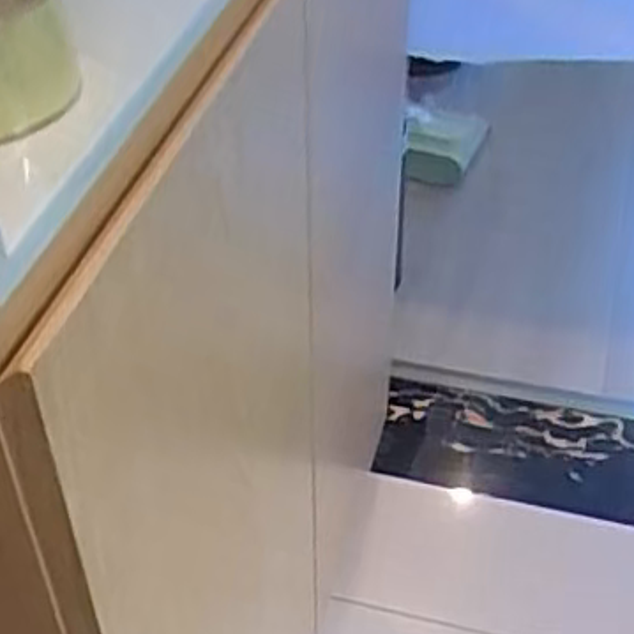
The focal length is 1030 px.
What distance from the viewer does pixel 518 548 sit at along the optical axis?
1270mm

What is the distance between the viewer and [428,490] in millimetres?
1357

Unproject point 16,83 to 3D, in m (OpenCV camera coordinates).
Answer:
(-0.104, -0.081, 0.358)

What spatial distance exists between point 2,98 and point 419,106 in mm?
1585

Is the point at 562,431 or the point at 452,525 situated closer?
the point at 452,525

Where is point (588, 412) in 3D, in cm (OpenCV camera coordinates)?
(40.4, 14.3, 154.1)

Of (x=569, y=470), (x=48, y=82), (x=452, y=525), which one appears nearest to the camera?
(x=48, y=82)

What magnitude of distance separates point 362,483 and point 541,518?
23.3 cm

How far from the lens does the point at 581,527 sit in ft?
4.32

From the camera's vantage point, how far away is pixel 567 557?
50.03 inches

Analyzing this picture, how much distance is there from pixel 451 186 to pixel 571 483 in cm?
90.7

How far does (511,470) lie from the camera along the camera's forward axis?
1.46 m

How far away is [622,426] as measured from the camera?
4.990 feet

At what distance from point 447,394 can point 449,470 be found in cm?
12.8

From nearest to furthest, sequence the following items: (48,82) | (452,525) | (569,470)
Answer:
(48,82), (452,525), (569,470)

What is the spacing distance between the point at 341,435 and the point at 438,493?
0.18m

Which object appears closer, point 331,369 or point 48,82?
point 48,82

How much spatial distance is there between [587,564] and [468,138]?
43.76 inches

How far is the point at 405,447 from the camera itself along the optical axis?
149.5 centimetres

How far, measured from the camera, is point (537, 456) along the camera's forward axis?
1.47m

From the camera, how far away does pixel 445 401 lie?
1.53 metres

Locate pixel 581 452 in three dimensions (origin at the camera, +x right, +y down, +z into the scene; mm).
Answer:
(375, 193, 1463)
